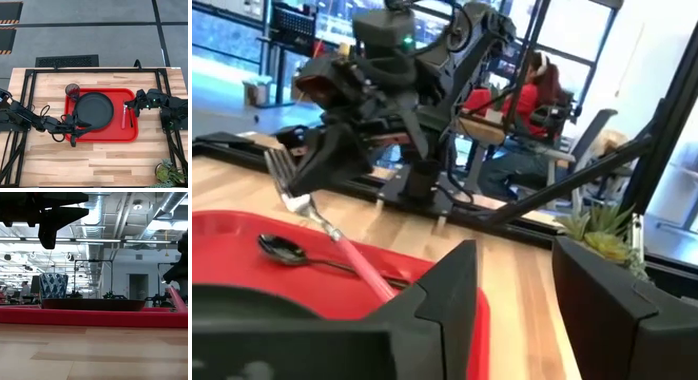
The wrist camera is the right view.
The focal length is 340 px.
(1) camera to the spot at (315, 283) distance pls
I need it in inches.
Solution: 15
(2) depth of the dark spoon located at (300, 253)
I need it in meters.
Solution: 0.40
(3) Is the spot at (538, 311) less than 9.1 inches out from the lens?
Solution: No
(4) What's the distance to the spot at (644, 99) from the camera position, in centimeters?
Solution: 349
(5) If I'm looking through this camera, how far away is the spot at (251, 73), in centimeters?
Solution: 430
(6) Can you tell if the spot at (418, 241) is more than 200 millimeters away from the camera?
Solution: Yes
